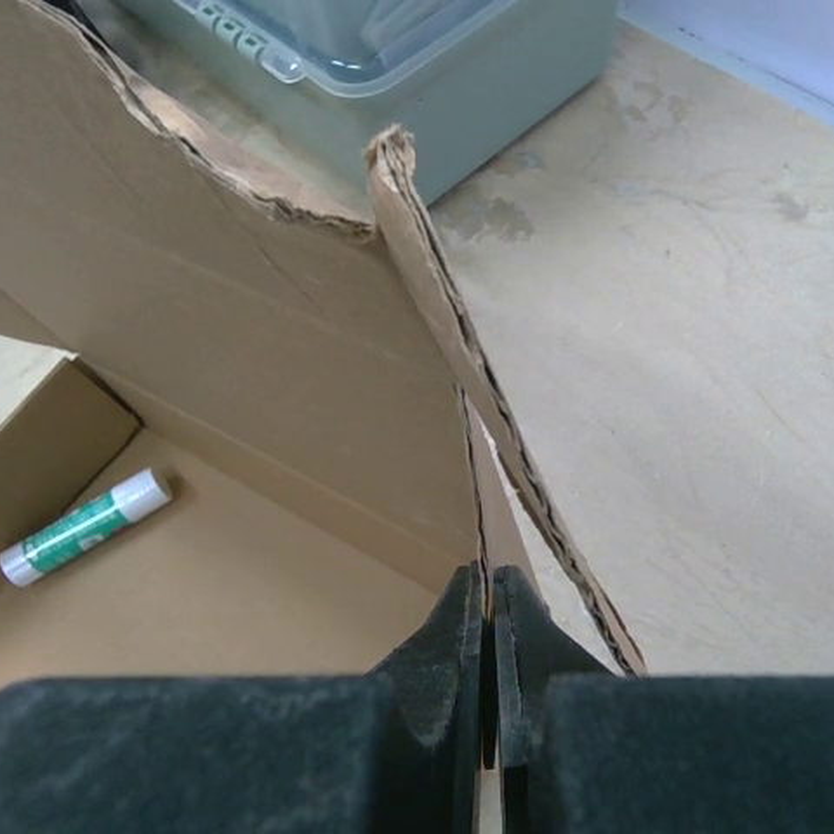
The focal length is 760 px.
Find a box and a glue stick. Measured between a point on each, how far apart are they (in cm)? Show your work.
Box: at (278, 374), depth ≈ 19.0 cm
Glue stick: at (33, 556), depth ≈ 35.5 cm
Difference in the image plane ≈ 18.2 cm
Depth difference = 35.5 - 19.0 = 16.5 cm
Straight-line distance = sqrt(difference in the image plane^2 + depth difference^2) = sqrt(18.2^2 + 16.5^2) = 24.6 cm
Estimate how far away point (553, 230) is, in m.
0.443
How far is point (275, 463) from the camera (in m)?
0.299
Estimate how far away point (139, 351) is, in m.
0.254
